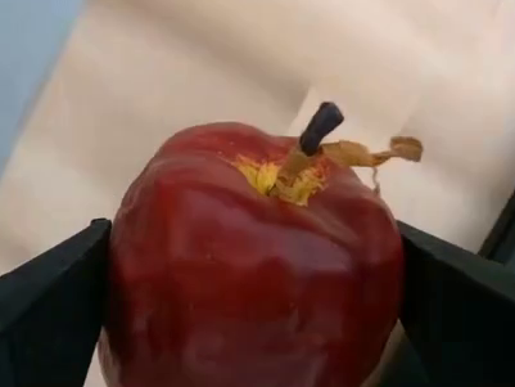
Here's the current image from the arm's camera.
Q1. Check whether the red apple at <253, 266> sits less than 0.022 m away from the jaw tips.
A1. no

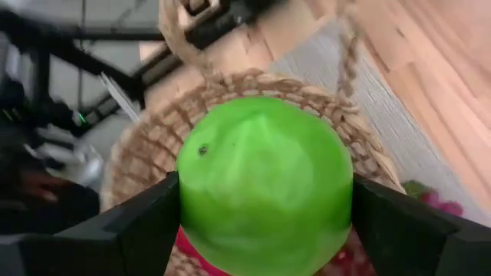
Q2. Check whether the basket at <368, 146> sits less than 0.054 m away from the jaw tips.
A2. no

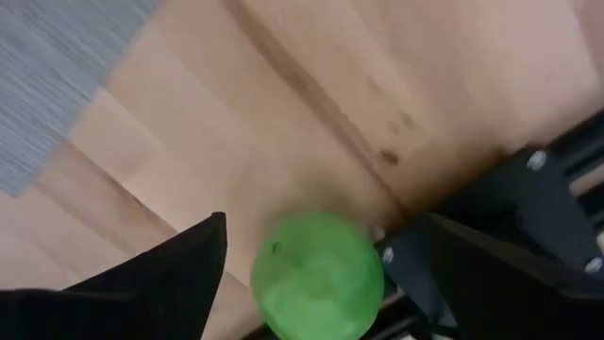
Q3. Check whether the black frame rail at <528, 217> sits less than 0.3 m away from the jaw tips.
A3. yes

